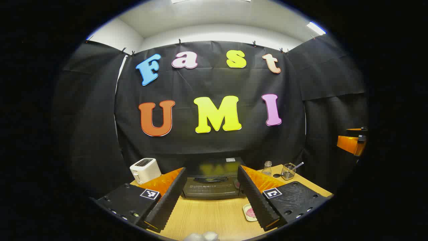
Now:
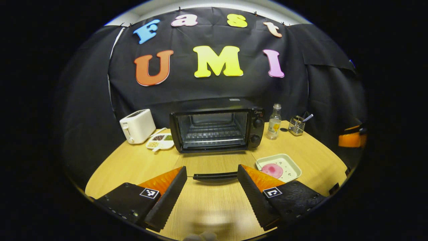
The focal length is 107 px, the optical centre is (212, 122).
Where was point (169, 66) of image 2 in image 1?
[171, 119]
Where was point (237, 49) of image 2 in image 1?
[236, 99]
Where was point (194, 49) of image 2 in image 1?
[195, 100]
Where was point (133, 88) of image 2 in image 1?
[139, 135]
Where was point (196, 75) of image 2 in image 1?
[197, 130]
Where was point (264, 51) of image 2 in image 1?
[262, 96]
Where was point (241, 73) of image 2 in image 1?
[240, 127]
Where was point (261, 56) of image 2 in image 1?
[260, 104]
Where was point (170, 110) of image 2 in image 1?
[174, 161]
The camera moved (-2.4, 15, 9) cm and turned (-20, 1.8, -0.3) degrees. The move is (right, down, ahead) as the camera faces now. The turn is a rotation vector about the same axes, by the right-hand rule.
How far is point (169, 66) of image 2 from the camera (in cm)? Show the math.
In image 1: (171, 119)
Lens distortion: too large to triangulate
Estimated depth ≈ 58.5 cm
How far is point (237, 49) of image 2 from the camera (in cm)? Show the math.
In image 1: (236, 99)
Lens distortion: too large to triangulate
Estimated depth ≈ 58.8 cm
